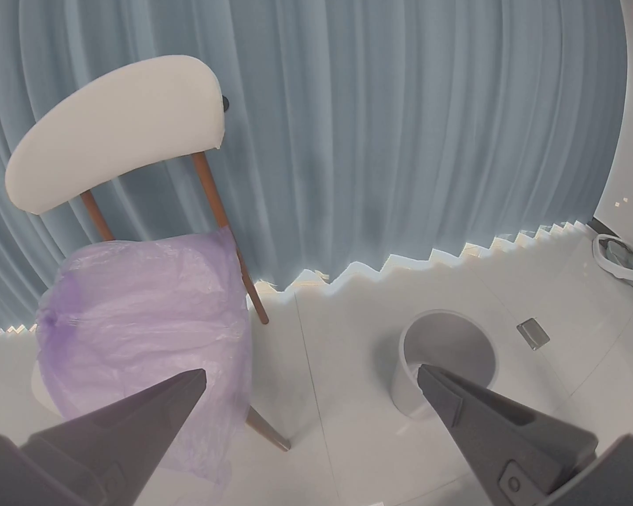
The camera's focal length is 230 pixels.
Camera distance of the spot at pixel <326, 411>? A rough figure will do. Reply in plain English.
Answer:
I'd estimate 54 centimetres.
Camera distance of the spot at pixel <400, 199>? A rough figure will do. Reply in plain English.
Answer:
I'd estimate 83 centimetres.
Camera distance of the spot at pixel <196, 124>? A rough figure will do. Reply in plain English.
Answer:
I'd estimate 29 centimetres.
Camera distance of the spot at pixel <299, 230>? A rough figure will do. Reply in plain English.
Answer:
I'd estimate 82 centimetres.
